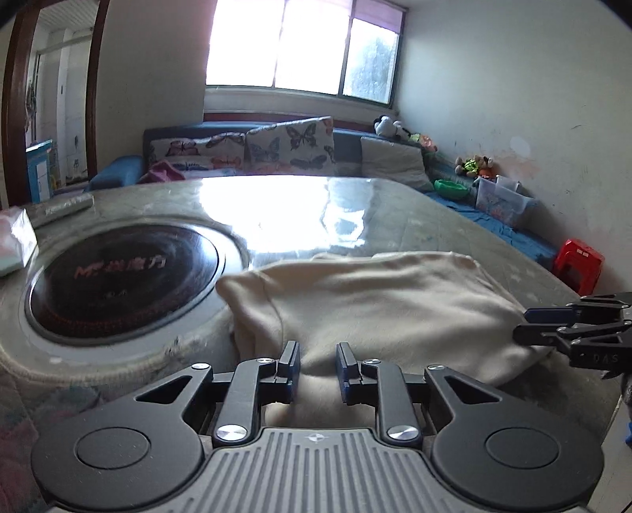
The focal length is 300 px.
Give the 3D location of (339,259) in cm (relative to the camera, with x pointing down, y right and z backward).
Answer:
(-1.6, 1.9, -25.5)

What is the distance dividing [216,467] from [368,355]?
13.1 centimetres

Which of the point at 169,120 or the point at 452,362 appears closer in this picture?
the point at 452,362

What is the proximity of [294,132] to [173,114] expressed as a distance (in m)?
0.807

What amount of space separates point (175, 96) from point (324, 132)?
3.392ft

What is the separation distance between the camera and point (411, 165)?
2135 millimetres

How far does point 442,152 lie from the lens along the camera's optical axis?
2.336 m

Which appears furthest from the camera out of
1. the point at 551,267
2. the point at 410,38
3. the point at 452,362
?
the point at 410,38

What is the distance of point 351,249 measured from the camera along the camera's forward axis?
345 millimetres

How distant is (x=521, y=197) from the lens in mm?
1538

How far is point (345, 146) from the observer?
2007 mm

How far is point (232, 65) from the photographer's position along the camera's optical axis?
1990 millimetres

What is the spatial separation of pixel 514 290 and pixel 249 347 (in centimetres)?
33.5

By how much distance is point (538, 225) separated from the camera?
1.636 m

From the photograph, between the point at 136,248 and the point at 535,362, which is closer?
the point at 535,362

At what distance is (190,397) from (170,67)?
6.649 ft

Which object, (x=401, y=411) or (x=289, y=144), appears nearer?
(x=401, y=411)

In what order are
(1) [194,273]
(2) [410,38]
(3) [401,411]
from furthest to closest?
(2) [410,38]
(1) [194,273]
(3) [401,411]

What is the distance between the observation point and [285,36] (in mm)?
1983

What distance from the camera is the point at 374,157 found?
205.5 centimetres

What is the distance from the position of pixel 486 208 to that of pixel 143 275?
6.952 feet

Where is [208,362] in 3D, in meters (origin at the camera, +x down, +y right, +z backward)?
(0.056, -0.071, -0.178)

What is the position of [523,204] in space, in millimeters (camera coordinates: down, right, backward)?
(-482, 1361, -1543)
